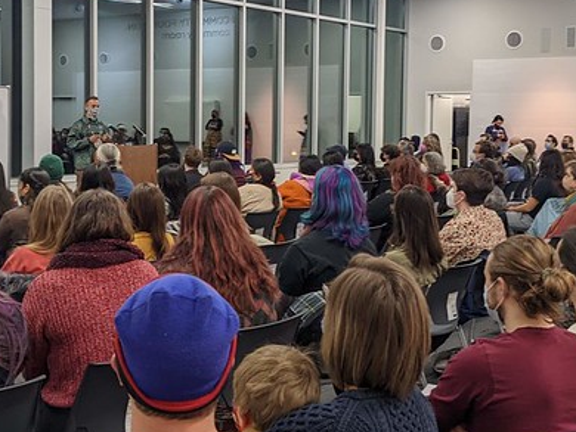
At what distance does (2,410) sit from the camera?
96.0 inches

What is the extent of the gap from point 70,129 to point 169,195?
18.0 feet

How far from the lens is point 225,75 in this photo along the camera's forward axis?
14.1 m

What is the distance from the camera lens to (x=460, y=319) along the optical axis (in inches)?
185

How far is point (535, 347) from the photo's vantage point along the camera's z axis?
209 centimetres

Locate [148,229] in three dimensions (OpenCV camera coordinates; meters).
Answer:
(-0.66, 0.06, 3.97)

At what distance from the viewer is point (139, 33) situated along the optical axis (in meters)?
12.4

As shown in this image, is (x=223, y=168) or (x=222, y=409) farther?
(x=223, y=168)

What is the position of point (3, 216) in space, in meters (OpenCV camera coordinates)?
(-1.56, 0.00, 4.59)

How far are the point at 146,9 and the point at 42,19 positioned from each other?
7.59 feet

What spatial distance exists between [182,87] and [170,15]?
119 cm

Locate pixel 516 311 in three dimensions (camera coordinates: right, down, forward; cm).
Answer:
(60, 25, 223)

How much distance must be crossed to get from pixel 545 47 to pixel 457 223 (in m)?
13.1

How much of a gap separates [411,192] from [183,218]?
117cm

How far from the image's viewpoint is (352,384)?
5.74 feet

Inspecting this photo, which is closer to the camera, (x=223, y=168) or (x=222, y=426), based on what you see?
(x=222, y=426)

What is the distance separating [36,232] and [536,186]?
4.62 meters

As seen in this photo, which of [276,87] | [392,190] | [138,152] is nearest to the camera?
[392,190]

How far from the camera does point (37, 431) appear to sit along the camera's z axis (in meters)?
2.85

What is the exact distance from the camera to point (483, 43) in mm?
17491

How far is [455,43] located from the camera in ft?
58.5

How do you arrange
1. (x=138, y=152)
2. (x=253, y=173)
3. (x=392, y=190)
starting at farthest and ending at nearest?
(x=138, y=152)
(x=253, y=173)
(x=392, y=190)

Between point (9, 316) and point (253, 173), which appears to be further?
point (253, 173)
